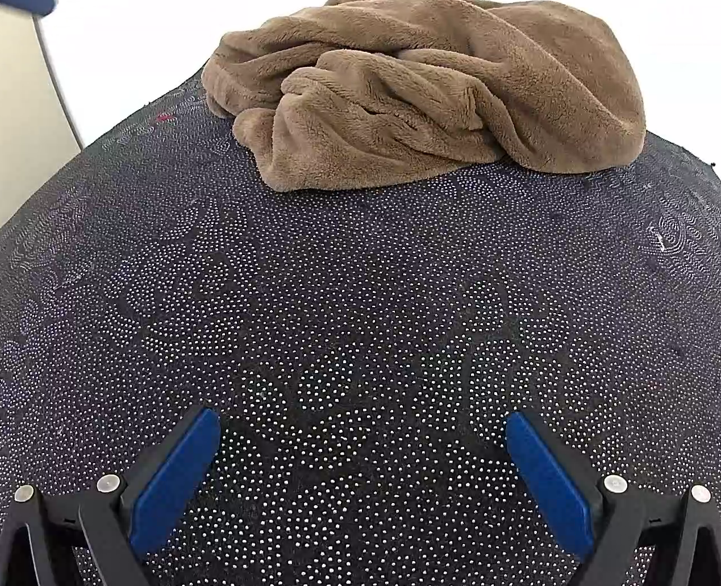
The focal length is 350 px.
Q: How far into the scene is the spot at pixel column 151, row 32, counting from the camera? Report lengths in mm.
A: Approx. 441 millimetres
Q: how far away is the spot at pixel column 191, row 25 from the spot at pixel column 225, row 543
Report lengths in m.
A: Approx. 0.701 metres
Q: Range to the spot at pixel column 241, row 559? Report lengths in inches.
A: Approx. 3.1 inches
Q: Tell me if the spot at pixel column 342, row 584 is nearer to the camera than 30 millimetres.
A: No
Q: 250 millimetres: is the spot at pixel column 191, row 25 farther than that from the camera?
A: Yes
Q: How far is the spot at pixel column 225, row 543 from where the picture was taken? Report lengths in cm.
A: Approx. 8.1 centimetres
